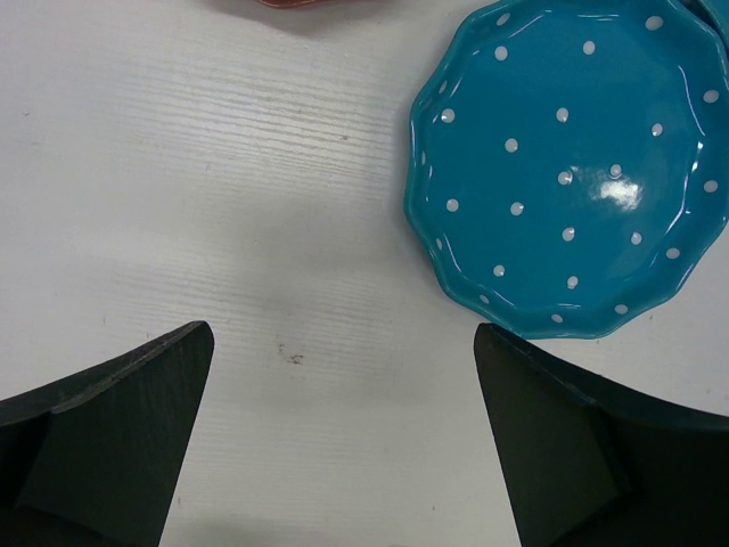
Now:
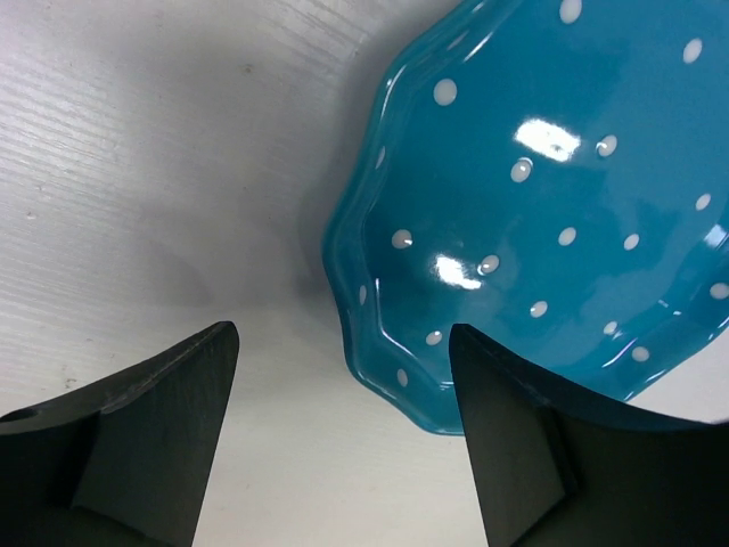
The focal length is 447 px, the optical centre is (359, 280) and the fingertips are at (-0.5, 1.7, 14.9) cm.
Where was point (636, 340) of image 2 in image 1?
[664, 243]
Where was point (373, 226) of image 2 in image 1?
[431, 200]
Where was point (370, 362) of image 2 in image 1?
[458, 288]
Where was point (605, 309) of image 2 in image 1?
[623, 222]
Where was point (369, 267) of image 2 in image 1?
[437, 224]
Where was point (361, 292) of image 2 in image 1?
[437, 242]
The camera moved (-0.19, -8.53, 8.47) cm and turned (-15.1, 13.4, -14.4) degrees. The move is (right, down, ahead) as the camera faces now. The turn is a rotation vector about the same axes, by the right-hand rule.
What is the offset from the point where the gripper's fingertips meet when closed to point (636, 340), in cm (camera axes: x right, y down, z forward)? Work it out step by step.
In image 1: (664, 243)
Lens distortion: small
With the camera's turn undone = (664, 243) rotated by (15.1, -13.4, 14.4) degrees = (551, 192)
Shift in y = 192 - 340 = -148 px
Pixels from centre = 192 - 280 = -88 px
Depth = (focal length * move down - pixels from centre * move ahead) / shift = (447 * (-8.53) - (-88) * 8.47) / (-148) = (-3812.91 - (-745.36)) / (-148) = -3067.55 / (-148) = 20.7 cm
Right of the camera: about 13.0 cm
Down from the camera: about 2.8 cm
From the fingertips = (right, down, depth) - fingertips = (13.0, 2.8, 20.7) - (-0.5, 1.7, 14.9) = (13.5, 1.1, 5.8) cm
Between the fingers? no
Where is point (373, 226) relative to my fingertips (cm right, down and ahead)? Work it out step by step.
In image 1: (431, 200)
Lens distortion: small
With the camera's turn undone = (431, 200) rotated by (15.1, -13.4, 14.4) degrees = (362, 82)
Shift in y = 82 - 226 = -144 px
Pixels from centre = 82 - 280 = -198 px
Depth = (focal length * move down - pixels from centre * move ahead) / shift = (447 * (-8.53) - (-198) * 8.47) / (-144) = (-3812.91 - (-1677.06)) / (-144) = -2135.85 / (-144) = 14.8 cm
Right of the camera = (x - centre x) * depth / focal length = (373 - 359) * 14.8 / 447 = 0.5 cm
Down from the camera = (y - centre y) * depth / focal length = (226 - 280) * 14.8 / 447 = -1.8 cm
From the fingertips = (right, down, depth) - fingertips = (0.5, -1.8, 14.8) - (-0.5, 1.7, 14.9) = (1.0, -3.5, -0.1) cm
Between the fingers? no
